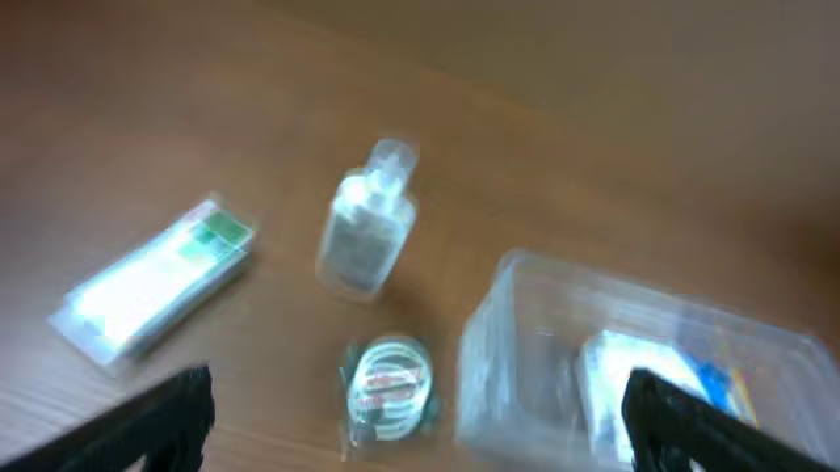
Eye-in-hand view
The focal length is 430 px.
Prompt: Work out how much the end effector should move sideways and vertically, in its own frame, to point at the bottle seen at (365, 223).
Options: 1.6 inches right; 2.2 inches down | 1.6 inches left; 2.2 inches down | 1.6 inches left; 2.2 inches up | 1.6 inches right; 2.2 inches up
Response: 1.6 inches left; 2.2 inches down

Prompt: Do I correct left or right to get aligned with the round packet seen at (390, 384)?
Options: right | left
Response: left

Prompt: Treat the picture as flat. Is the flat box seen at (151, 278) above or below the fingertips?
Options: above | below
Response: above

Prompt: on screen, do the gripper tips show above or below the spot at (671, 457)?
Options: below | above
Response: above

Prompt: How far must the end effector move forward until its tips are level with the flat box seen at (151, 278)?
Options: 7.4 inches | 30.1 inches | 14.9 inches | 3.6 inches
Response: 7.4 inches

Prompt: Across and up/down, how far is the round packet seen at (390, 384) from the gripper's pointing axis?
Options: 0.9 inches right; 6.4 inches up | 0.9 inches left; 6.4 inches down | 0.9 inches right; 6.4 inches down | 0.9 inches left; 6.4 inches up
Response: 0.9 inches left; 6.4 inches down

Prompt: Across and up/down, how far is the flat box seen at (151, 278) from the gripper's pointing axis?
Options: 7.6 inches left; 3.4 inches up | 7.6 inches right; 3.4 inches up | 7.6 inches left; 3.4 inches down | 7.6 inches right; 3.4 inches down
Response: 7.6 inches left; 3.4 inches down

